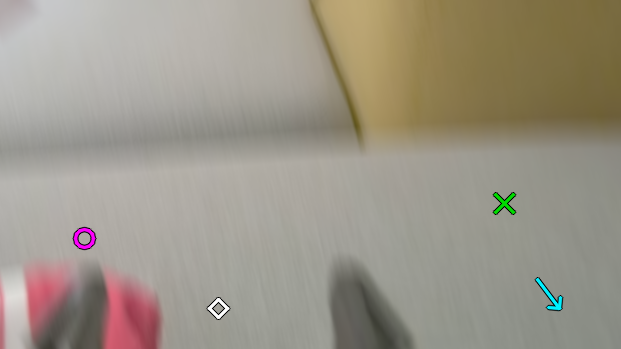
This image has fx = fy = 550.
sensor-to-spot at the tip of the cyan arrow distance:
26.7 centimetres.
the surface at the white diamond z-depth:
25.6 centimetres.
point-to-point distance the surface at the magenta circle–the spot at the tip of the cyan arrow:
24.9 centimetres.
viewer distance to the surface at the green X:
34.7 centimetres.
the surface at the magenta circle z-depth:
30.8 centimetres.
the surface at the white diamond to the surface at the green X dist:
18.5 centimetres.
